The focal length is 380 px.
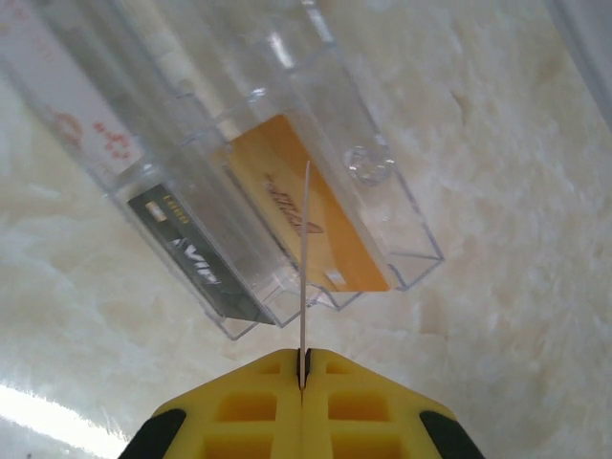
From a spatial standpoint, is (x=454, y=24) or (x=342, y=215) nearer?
(x=342, y=215)

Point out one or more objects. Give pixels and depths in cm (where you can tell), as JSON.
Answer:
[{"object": "black card", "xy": [182, 249], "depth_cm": 19.8}, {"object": "orange-gold card", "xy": [273, 186], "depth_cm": 16.1}, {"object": "clear plastic rack", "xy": [402, 225]}]

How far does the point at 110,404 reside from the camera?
21.4cm

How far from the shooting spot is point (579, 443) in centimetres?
40.3

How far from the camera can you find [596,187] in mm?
351

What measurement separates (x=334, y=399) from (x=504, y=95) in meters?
0.30

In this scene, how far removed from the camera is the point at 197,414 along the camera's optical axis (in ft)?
0.20

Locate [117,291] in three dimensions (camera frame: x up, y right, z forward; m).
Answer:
(-0.032, -0.101, 0.207)

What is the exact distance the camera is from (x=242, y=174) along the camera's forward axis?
6.57 inches

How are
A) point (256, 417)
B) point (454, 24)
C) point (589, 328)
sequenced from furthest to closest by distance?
1. point (589, 328)
2. point (454, 24)
3. point (256, 417)

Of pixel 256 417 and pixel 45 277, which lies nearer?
pixel 256 417

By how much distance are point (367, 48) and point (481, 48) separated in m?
0.10

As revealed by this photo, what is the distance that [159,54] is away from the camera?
0.20 metres

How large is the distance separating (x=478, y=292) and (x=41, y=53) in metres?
0.33

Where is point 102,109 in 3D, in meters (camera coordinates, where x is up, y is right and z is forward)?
(0.051, -0.081, 0.153)

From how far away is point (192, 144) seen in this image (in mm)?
208

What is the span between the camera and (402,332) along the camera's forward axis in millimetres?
288

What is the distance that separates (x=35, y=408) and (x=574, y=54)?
46.2cm
